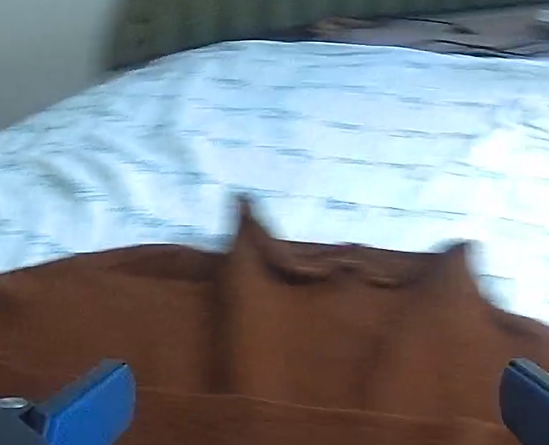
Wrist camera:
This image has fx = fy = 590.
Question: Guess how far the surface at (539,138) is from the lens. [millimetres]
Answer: Approximately 468 mm

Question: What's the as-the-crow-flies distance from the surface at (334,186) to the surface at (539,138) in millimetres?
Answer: Approximately 186 mm

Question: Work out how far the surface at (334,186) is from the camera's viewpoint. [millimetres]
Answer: Approximately 455 mm

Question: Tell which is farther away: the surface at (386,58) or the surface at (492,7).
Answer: The surface at (492,7)

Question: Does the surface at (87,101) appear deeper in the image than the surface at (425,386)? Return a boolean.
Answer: True

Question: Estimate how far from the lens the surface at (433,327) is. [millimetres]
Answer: Approximately 287 mm

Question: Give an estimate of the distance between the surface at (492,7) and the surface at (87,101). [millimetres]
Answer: Approximately 950 mm

